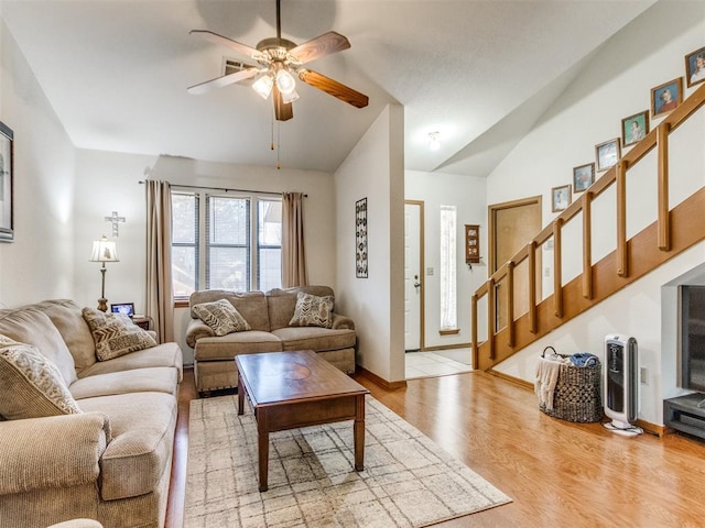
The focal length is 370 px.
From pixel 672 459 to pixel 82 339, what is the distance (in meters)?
4.10

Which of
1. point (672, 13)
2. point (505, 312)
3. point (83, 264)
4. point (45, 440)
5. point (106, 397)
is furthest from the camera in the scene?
point (505, 312)

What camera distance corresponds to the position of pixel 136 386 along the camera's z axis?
2258mm

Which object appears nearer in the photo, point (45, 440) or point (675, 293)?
point (45, 440)

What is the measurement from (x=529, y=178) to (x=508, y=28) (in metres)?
2.59

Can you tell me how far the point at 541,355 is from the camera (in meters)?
3.57

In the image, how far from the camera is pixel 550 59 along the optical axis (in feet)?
10.5

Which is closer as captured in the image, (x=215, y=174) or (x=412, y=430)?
(x=412, y=430)

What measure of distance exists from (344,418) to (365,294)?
2245 mm

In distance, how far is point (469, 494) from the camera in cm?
196

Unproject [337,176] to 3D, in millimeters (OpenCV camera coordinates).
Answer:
(-209, -1229, 5227)

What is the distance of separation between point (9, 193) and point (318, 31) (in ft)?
7.85

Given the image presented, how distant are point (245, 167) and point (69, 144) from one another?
1.86 metres

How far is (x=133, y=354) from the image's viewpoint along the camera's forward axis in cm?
301

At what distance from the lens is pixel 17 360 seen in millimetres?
1488

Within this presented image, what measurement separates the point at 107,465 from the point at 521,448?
2367 mm

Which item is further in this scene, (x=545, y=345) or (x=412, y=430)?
(x=545, y=345)

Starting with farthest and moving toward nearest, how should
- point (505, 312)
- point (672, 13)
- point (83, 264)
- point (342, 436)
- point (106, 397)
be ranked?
1. point (505, 312)
2. point (83, 264)
3. point (672, 13)
4. point (342, 436)
5. point (106, 397)

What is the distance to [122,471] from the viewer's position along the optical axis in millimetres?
1467

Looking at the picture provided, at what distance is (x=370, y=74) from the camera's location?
331 cm

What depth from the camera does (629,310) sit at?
9.53ft

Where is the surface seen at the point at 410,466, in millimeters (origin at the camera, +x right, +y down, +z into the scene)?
(347, 1220, 2234)

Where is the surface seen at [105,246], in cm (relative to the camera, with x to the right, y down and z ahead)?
(-255, -18, 384)
